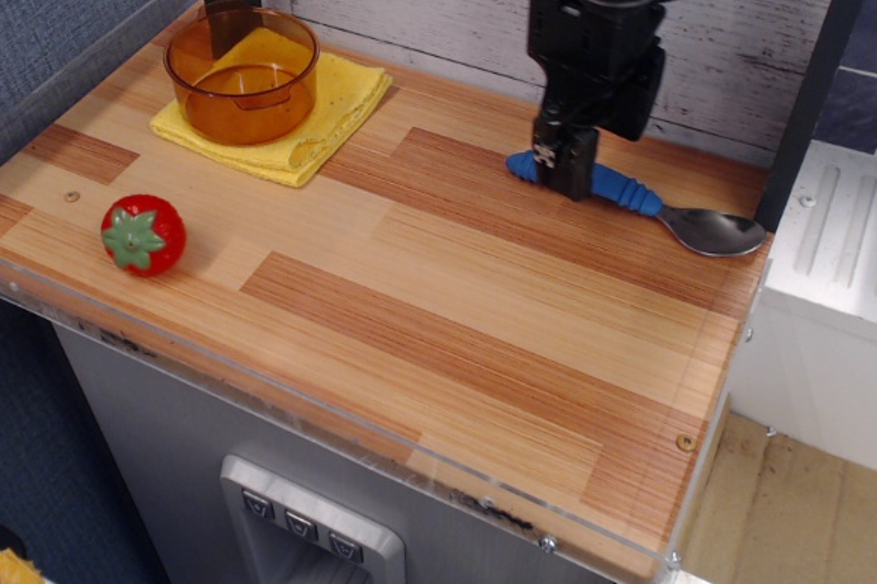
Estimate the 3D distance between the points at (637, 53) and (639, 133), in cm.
6.5
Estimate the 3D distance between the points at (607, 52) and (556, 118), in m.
0.038
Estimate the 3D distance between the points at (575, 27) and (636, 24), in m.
0.027
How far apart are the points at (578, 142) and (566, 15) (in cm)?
5.7
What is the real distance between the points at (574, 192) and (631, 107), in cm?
6.4
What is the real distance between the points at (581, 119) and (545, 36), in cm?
4.2
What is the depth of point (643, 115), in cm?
47.3
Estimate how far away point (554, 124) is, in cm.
40.5
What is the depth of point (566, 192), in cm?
45.8
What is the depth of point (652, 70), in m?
0.451
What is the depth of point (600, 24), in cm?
40.2
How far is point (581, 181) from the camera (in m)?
0.438
